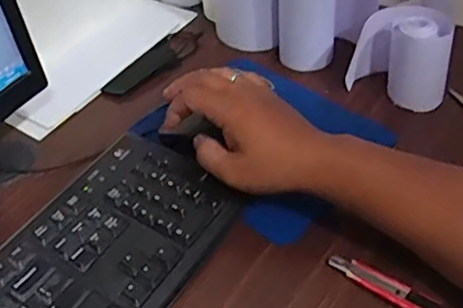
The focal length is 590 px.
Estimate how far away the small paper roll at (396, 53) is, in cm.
59.2
